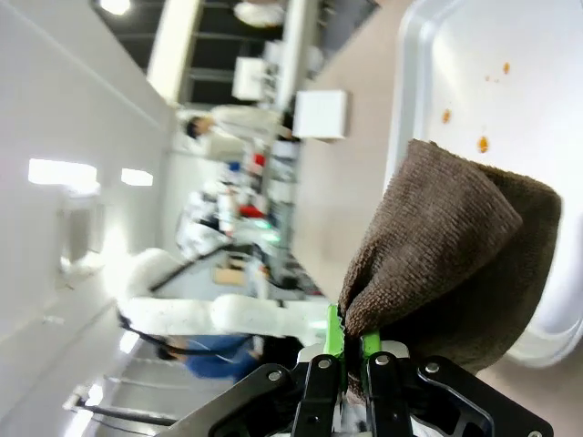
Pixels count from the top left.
What's the camera's distance to the cloth located at (446, 247) in m?
Around 0.09 m.
Tell me the distance from the viewpoint to the tray located at (539, 118). (Unit: m)
Around 0.19 m.
What distance is the point at (86, 350) from the camera at in m?
Around 2.81 m.
What distance separates the point at (151, 187) from the camera in m?
Around 4.88 m.
I want to know how far the point at (3, 299) is from the cloth located at (446, 247). (Unit: m)
Around 2.40 m.
